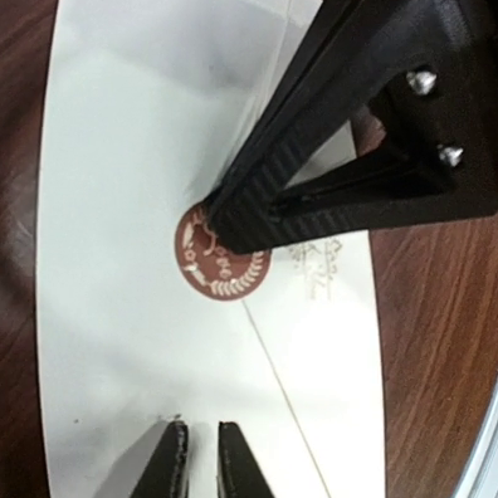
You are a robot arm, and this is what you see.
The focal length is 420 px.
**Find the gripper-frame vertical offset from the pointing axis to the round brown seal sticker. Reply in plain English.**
Nudge it 2.8 cm up.

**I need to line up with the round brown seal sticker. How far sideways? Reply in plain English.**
Probably 0.3 cm to the right.

